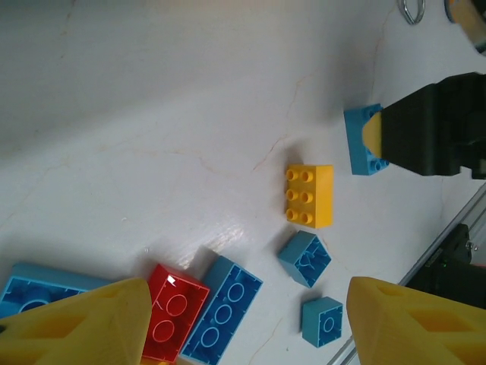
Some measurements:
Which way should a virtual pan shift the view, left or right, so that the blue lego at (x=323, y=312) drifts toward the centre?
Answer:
Right.
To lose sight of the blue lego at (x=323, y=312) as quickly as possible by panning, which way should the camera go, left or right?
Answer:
Left.
